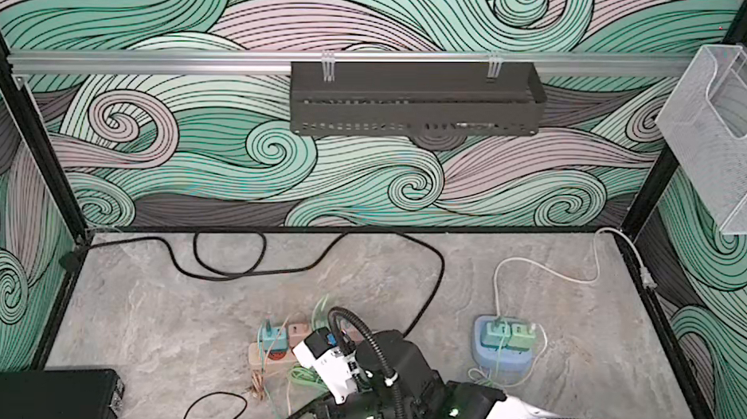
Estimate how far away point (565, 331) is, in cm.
107.9
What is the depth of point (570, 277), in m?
1.154
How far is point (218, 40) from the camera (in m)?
0.954
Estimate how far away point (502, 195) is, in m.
1.224
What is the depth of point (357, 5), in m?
0.910
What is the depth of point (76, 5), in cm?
92.2
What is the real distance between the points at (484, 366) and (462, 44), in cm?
54.9
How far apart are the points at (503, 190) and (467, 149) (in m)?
0.138
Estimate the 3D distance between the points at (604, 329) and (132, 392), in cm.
85.5
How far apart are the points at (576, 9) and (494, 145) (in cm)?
28.0
